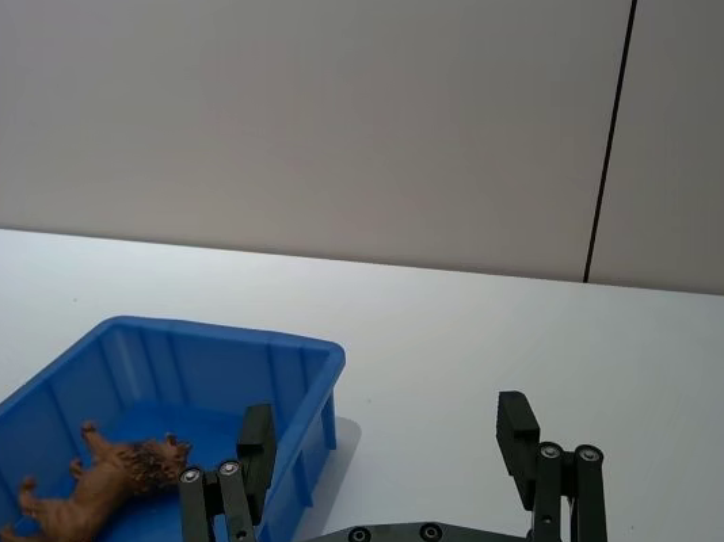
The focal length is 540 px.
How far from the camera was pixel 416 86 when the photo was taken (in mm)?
493

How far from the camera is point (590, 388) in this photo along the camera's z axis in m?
0.40

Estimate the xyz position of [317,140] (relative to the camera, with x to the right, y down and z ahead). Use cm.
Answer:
(-4.4, -13.0, 53.4)

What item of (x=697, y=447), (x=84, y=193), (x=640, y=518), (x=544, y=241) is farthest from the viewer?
(x=84, y=193)

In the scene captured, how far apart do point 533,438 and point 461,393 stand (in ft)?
0.84

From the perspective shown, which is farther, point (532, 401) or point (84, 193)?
point (84, 193)

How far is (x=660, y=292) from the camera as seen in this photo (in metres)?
0.50

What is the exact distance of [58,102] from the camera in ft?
1.89

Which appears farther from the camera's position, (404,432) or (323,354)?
(404,432)

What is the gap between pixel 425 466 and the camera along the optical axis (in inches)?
13.56

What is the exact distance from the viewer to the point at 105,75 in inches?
21.57

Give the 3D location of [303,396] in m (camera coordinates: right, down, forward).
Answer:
(-0.039, 0.084, 0.358)

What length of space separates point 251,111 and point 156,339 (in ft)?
0.87

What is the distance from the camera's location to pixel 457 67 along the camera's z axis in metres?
0.48

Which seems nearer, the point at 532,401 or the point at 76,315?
the point at 532,401

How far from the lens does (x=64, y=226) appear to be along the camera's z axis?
26.05 inches

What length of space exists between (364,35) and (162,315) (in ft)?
1.05

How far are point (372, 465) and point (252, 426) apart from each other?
210 millimetres

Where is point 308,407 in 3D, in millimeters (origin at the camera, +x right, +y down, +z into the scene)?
(-29, 75, 293)

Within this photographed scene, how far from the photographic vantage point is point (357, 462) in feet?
1.14

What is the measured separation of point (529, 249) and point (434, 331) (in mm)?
148

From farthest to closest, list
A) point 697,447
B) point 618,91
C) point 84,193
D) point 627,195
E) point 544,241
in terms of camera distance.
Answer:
point 84,193 → point 544,241 → point 627,195 → point 618,91 → point 697,447

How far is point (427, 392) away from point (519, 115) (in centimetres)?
26.1
